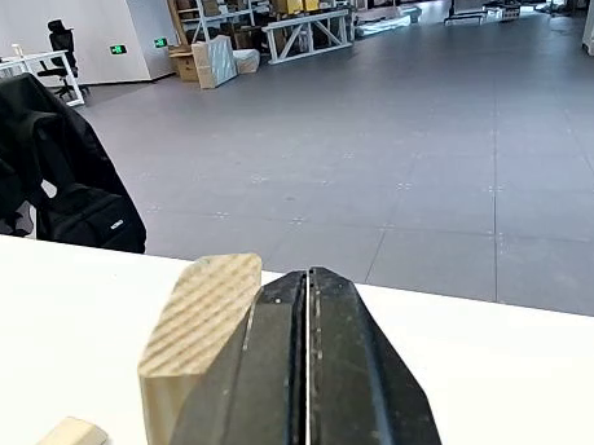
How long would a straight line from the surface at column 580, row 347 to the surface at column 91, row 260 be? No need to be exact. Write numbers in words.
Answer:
six hundred millimetres
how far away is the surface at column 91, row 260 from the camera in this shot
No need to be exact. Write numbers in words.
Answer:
five hundred seventy-five millimetres
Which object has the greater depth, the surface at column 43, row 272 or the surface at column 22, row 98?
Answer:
the surface at column 22, row 98
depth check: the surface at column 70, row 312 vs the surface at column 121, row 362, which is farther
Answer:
the surface at column 70, row 312
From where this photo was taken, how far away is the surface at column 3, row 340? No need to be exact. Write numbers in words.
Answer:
four hundred forty-two millimetres
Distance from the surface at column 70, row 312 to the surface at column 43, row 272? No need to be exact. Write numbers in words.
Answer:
one hundred thirty-five millimetres
